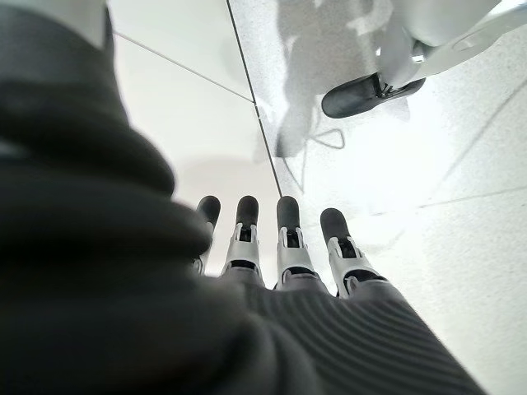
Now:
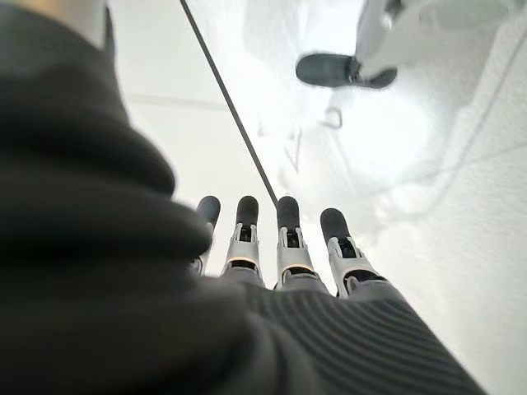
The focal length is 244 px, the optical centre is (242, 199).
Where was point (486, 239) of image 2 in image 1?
[486, 270]
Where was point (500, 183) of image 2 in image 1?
[506, 216]
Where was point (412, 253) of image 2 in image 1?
[410, 274]
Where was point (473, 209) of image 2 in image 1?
[477, 238]
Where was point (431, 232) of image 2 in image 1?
[432, 256]
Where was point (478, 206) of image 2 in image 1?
[483, 237]
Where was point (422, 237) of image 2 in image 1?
[422, 260]
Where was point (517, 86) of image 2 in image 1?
out of view
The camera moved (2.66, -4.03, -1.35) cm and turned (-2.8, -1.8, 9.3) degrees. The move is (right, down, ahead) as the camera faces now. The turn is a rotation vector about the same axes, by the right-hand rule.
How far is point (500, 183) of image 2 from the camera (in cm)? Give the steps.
In image 1: (506, 216)
Lens distortion: too large to triangulate
Estimated depth ≈ 43.7 cm
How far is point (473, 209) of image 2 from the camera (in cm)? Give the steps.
In image 1: (477, 238)
Lens distortion: small
With the camera's turn undone = (477, 238) rotated by (2.8, 1.8, -9.3) degrees = (494, 187)
Parallax in y = 187 − 209 = -22 px
Pixels from centre = 187 − 199 = -12 px
Depth = (focal length × move down − pixels from centre × move ahead) ÷ parallax = (244 × (-4.03) − (-12) × (-1.35)) ÷ (-22) = (-983.32 − 16.2) ÷ (-22) = -999.52 ÷ (-22) = 45.4 cm
